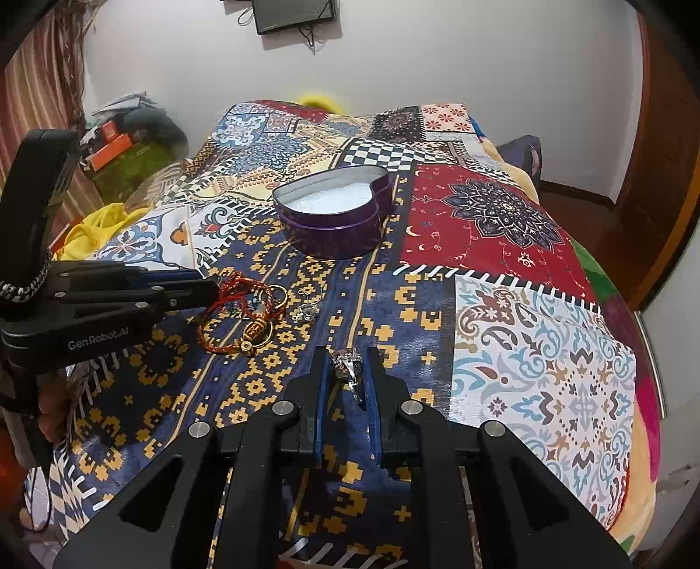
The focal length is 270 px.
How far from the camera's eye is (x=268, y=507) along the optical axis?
43 mm

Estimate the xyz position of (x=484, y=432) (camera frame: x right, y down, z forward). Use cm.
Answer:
(4.1, 4.1, 6.2)

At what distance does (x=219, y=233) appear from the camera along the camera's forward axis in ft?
0.796

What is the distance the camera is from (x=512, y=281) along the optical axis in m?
0.141

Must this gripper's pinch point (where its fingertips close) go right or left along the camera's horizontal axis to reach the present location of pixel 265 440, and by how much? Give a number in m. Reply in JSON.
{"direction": "left", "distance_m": 0.021}

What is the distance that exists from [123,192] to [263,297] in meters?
1.731

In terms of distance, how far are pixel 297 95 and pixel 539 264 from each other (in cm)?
147.4

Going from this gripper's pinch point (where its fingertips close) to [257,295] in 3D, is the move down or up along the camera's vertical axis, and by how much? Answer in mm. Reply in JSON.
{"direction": "up", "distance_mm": 33}

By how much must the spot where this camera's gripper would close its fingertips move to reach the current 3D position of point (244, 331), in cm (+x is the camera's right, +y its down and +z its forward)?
(-5.7, -1.2, 2.0)

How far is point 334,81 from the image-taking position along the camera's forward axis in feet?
3.541

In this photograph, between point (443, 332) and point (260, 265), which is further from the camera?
point (260, 265)

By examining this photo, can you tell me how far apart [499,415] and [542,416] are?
0.074 ft

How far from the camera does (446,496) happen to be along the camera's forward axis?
43 millimetres

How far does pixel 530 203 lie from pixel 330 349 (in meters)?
0.252

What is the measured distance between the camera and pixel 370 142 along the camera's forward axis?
34.5 cm

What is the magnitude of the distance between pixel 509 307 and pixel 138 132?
1855 mm

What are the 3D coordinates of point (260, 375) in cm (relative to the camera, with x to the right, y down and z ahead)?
(-4.0, 4.2, 12.5)

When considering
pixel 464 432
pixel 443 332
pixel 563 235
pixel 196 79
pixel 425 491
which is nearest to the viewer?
pixel 425 491

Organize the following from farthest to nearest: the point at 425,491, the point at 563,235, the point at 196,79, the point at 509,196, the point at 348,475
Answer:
the point at 196,79 > the point at 509,196 > the point at 563,235 > the point at 348,475 > the point at 425,491

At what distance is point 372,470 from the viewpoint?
8.9cm

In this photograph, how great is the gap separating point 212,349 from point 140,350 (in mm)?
53

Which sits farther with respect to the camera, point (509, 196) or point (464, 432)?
point (509, 196)

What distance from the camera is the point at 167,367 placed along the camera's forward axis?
0.134 meters

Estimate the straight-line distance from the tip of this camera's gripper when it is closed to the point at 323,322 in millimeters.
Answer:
29

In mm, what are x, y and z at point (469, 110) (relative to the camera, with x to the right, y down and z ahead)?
(670, -936, 1068)

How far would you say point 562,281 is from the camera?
0.464 feet

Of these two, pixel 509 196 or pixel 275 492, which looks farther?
pixel 509 196
